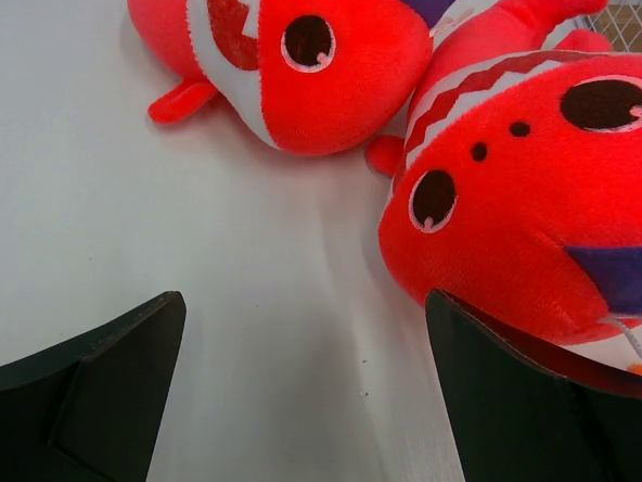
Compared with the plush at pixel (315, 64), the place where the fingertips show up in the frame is lower.
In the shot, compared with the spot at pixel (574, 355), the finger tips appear higher.
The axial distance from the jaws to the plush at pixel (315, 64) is 9 cm.
